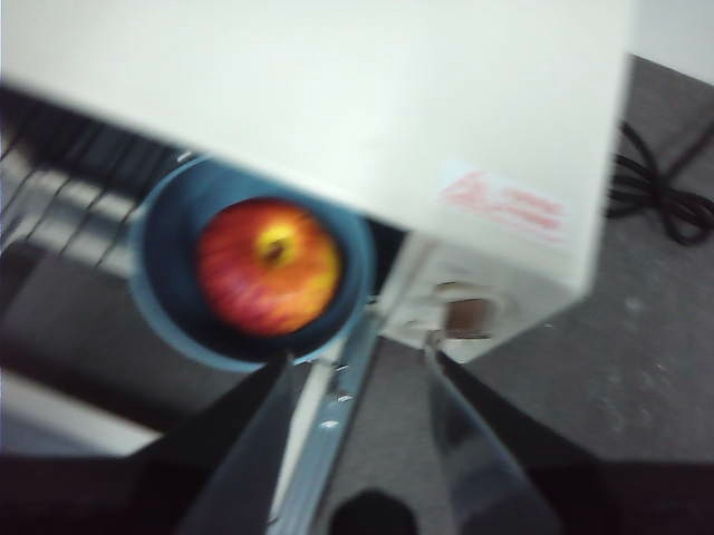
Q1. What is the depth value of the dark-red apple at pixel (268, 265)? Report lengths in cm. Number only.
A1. 24

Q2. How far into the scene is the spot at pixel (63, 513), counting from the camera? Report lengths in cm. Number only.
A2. 5

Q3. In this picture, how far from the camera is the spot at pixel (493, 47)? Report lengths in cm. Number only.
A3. 23

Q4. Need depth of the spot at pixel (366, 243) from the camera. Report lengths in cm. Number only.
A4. 25

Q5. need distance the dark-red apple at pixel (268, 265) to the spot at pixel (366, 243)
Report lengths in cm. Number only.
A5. 5

